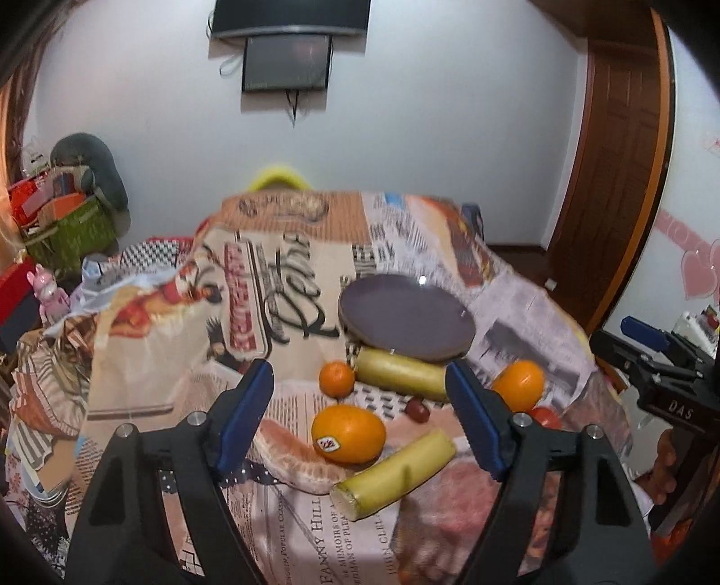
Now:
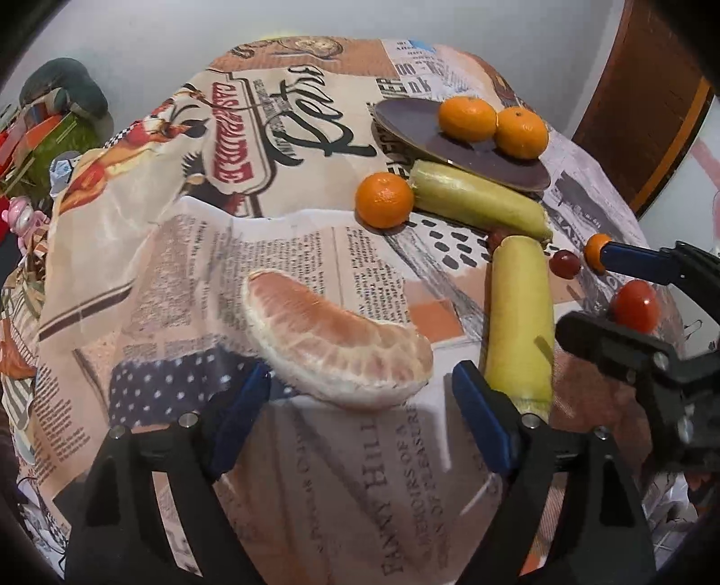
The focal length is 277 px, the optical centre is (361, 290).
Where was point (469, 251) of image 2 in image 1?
[390, 408]
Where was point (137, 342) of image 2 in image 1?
hidden
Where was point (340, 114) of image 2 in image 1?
[318, 292]
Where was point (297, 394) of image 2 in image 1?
[279, 483]
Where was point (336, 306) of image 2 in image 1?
[303, 442]
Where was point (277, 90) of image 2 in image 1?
[273, 261]
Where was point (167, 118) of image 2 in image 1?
[192, 282]
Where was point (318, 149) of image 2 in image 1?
[300, 330]
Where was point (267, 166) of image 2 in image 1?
[266, 341]
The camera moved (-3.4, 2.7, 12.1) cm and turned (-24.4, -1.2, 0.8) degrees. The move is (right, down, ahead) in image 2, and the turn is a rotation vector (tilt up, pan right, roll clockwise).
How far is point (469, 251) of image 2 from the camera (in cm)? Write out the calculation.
Same point in image 1: (390, 408)
Lens distortion: too large to triangulate
Estimated depth ≈ 17.0 cm
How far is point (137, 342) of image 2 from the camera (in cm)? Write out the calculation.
Same point in image 1: hidden, so can't triangulate
Estimated depth ≈ 12.1 cm
